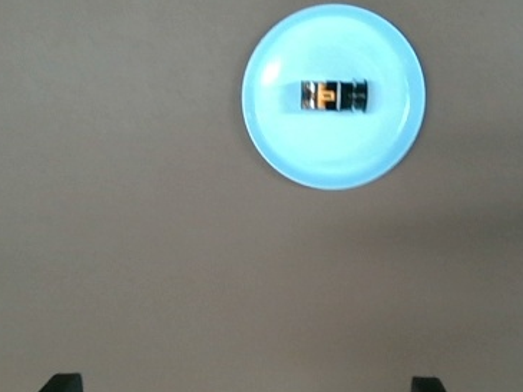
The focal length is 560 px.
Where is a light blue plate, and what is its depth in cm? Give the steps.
Pixel: (333, 42)
Opposite edges: (333, 5), (333, 189)
Span in pixels = 189 - 5 = 184 px
Actual span ≈ 18.7 cm
Distance from the camera = focal length × actual span / span in pixels = 560 × 18.7 / 184 = 56.9 cm
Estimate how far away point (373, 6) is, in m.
0.56
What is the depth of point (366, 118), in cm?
57.8
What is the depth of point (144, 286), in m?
0.64
